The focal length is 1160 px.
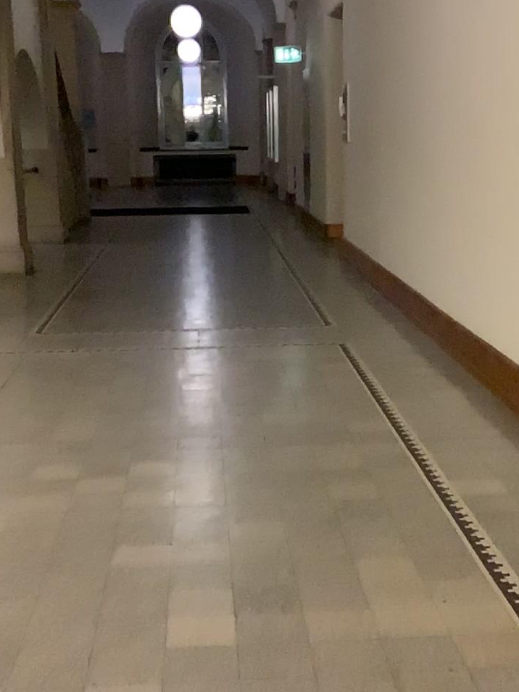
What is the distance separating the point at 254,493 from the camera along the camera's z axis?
446 centimetres

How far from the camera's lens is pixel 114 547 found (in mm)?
3925

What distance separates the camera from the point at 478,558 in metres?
3.76

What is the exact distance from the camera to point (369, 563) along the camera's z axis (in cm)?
375

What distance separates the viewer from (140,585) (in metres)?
3.60

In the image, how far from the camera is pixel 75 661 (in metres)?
3.09
